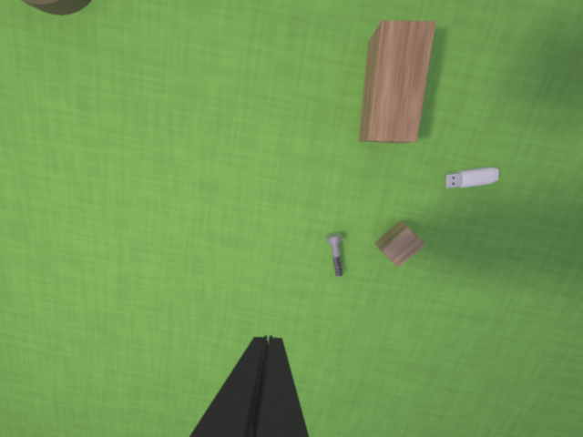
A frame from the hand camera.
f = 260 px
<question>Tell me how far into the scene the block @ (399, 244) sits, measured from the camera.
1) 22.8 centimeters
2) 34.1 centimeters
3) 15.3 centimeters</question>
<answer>1</answer>
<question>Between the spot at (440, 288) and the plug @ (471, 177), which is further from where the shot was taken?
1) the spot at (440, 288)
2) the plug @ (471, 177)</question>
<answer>1</answer>
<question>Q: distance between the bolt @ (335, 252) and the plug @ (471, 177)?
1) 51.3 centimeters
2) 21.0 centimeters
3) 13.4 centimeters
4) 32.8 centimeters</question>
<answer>3</answer>
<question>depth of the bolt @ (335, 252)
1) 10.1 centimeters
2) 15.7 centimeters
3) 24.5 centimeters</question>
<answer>3</answer>
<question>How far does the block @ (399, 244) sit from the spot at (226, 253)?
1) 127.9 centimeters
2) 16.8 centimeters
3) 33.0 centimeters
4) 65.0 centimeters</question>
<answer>2</answer>
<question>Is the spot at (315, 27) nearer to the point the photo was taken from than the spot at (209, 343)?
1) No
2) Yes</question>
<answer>2</answer>
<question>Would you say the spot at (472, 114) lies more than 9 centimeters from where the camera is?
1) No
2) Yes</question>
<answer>2</answer>
